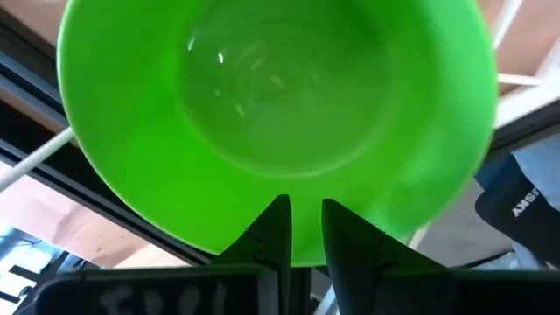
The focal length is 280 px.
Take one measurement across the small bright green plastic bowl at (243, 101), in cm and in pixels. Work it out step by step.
Actual size: about 12.2 cm
Edge pixels: (75, 132), (490, 132)
Apparent size = 490 - 75 = 415 px
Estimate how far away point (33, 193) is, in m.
0.200
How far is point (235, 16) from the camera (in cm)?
10.6
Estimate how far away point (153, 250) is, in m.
0.230
